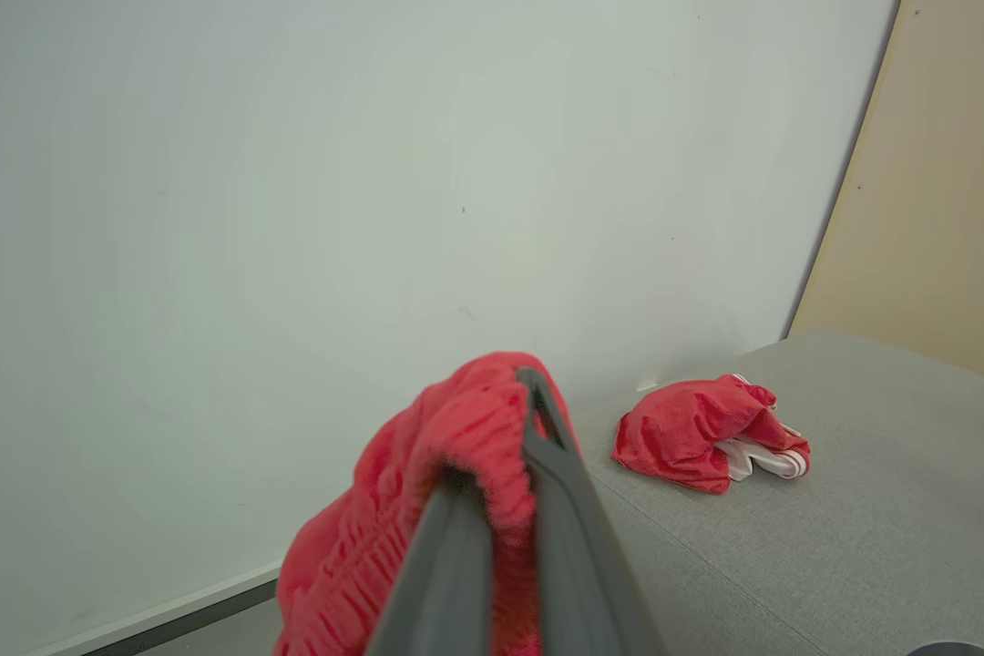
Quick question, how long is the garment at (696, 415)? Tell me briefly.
0.191 meters.

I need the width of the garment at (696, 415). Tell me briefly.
I'd put it at 0.129 meters.

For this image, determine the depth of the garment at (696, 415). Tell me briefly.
Maybe 0.508 meters.

